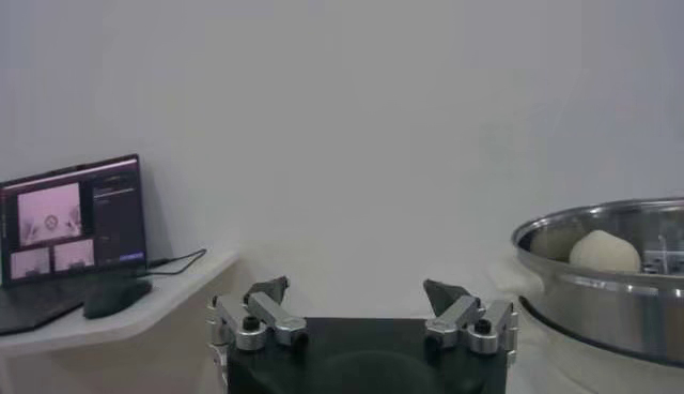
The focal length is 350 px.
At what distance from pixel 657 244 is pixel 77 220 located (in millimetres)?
1054

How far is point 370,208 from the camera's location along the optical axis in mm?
745

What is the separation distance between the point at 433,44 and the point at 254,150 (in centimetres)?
42.9

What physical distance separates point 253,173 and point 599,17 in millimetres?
747

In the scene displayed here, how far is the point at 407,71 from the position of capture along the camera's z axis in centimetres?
71.2

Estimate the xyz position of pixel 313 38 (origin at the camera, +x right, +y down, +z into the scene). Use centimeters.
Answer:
(-6.2, -33.2, 72.8)

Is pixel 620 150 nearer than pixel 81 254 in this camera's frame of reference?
Yes

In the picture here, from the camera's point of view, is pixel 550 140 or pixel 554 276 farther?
pixel 550 140

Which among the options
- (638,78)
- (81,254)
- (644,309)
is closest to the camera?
(644,309)

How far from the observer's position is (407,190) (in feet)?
2.404

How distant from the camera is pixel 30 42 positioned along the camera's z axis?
80.1 centimetres

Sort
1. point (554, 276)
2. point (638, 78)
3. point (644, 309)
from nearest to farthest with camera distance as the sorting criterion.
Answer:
point (644, 309) < point (554, 276) < point (638, 78)

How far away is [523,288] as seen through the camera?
37.0 cm

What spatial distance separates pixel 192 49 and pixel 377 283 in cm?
64.5

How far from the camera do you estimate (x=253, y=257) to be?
0.786 metres

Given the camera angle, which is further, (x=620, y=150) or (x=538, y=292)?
(x=620, y=150)

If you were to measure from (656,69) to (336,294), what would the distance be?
0.765 meters

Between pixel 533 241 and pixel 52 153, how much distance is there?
1020mm

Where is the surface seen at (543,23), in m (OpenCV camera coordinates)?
(0.386, -0.338, 0.672)

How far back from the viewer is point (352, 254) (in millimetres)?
759

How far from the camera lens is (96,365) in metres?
0.860

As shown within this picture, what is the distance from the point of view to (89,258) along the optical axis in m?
0.762

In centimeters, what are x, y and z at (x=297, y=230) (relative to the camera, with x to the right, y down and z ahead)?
(-10.0, 7.0, 76.8)
